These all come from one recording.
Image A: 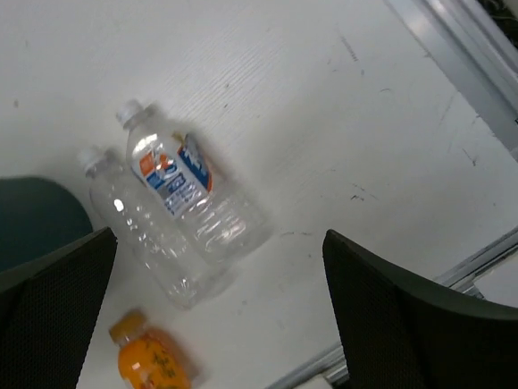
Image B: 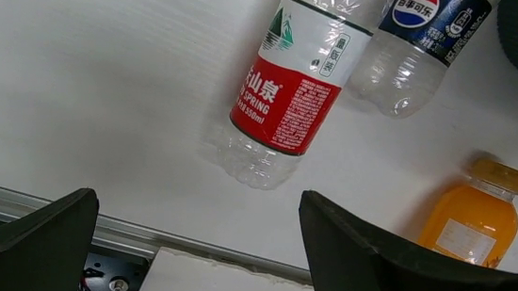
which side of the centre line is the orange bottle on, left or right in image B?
right

